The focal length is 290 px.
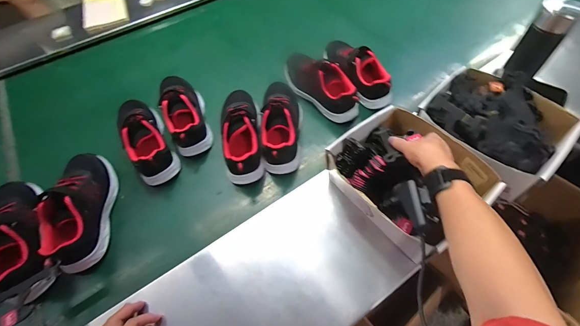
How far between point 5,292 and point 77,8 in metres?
0.866

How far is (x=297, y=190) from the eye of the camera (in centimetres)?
56.4

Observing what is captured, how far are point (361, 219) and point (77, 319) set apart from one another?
500 mm

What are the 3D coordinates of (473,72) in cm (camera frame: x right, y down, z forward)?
(38.8, -19.2, 58.3)

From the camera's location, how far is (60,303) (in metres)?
0.500

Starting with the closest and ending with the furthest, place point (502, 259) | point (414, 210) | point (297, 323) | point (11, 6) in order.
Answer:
point (502, 259) < point (414, 210) < point (297, 323) < point (11, 6)

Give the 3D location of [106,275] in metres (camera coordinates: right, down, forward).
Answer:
(-0.318, 0.196, 0.516)

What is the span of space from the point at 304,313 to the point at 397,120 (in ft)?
1.296

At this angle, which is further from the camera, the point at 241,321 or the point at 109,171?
the point at 109,171

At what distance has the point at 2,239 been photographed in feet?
1.663

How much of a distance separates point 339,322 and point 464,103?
446mm

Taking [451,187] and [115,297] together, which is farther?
[115,297]

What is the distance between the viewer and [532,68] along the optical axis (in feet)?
1.721

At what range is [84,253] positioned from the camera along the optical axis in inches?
19.95

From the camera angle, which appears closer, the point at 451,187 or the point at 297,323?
the point at 451,187

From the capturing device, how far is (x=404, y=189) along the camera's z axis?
414 millimetres

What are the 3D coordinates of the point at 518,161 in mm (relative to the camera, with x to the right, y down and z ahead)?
(385, -2, 462)

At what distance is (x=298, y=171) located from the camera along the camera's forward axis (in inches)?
24.10

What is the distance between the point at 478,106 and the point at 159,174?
0.626 m

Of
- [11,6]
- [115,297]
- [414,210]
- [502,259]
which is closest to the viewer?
[502,259]

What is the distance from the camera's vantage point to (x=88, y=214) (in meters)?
0.523

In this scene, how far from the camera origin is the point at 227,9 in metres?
1.012

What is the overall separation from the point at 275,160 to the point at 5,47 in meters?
1.020
